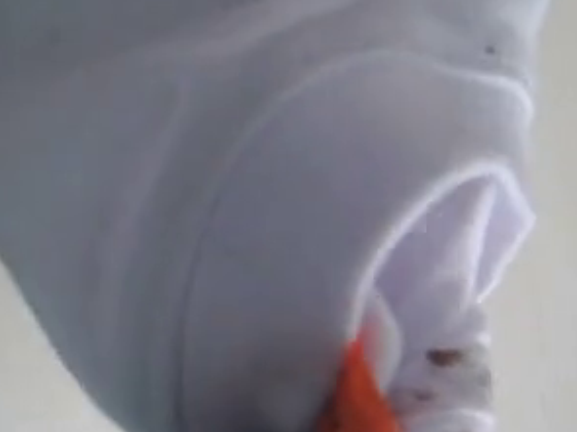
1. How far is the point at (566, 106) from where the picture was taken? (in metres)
Somewhere near 0.349m.
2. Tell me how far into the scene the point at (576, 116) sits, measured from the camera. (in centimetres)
I'd estimate 35.3cm.
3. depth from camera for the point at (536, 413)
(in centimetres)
Around 38.8cm.
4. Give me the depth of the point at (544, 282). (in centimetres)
Close to 36.9cm.
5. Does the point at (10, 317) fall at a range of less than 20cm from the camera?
No
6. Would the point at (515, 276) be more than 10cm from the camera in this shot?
Yes
